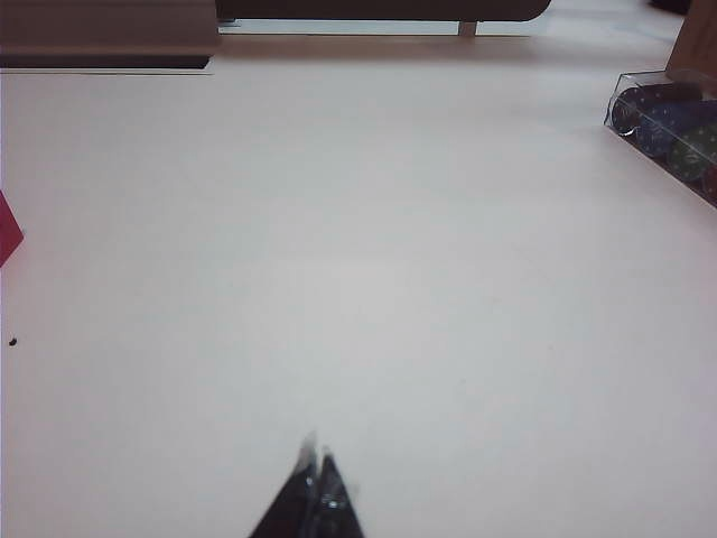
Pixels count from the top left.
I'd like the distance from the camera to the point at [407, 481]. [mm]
205 mm.

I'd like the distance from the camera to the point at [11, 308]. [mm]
278 mm.

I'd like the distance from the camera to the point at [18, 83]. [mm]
538 mm.

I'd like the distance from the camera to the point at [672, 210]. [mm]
361 mm.

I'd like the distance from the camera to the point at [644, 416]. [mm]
230 mm.

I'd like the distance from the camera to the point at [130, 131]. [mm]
452 mm.

